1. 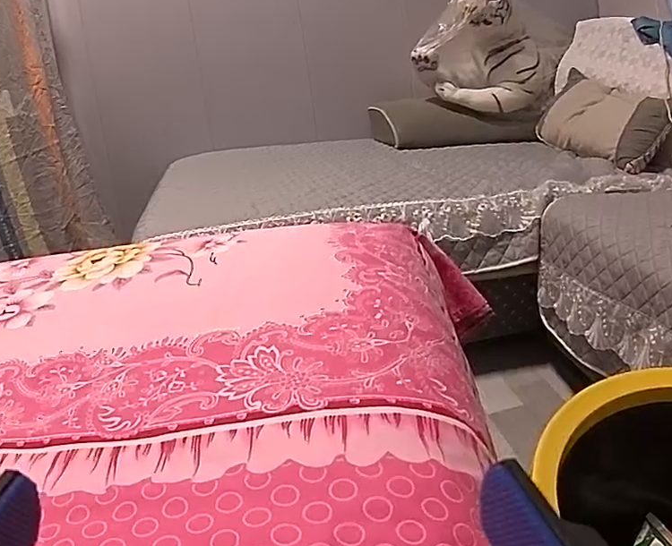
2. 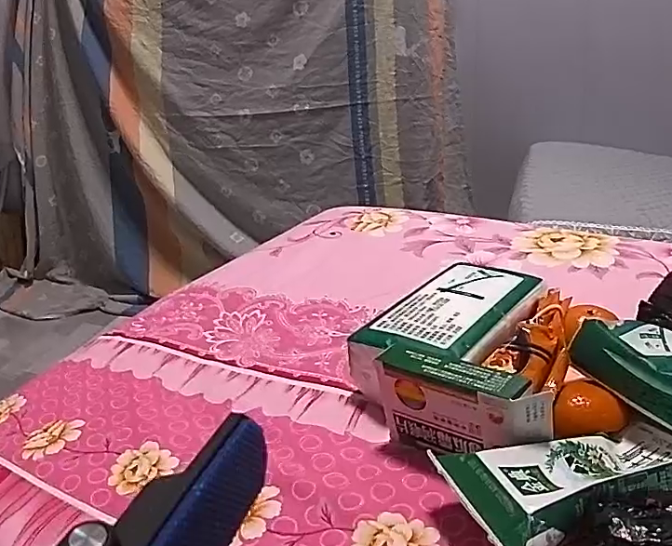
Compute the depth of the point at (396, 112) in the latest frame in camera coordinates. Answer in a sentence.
The point at (396, 112) in the latest frame sits 1.57 m from the camera.
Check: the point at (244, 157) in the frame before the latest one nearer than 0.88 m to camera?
No.
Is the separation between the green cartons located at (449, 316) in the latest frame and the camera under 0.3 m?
No.
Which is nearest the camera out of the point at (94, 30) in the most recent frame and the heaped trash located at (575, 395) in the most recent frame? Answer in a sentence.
Out of the point at (94, 30) in the most recent frame and the heaped trash located at (575, 395) in the most recent frame, closest to the camera is the heaped trash located at (575, 395) in the most recent frame.
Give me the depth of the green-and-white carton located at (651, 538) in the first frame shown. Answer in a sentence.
Relative to the camera, the green-and-white carton located at (651, 538) in the first frame shown sits at a depth of 0.39 m.
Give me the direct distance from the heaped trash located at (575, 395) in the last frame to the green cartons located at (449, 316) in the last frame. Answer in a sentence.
The Euclidean distance from the heaped trash located at (575, 395) in the last frame to the green cartons located at (449, 316) in the last frame measures 0.11 m.
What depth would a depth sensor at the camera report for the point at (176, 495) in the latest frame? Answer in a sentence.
From the lens, the point at (176, 495) in the latest frame is about 0.09 m away.
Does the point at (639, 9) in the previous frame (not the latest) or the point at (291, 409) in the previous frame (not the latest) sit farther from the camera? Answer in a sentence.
Seen from the camera, of the point at (639, 9) in the previous frame (not the latest) and the point at (291, 409) in the previous frame (not the latest) the further one is the point at (639, 9) in the previous frame (not the latest).
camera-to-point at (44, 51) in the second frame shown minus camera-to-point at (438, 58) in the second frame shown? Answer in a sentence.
The depth gap between the point at (438, 58) in the second frame shown and the farther point at (44, 51) in the second frame shown is 0.33 m.
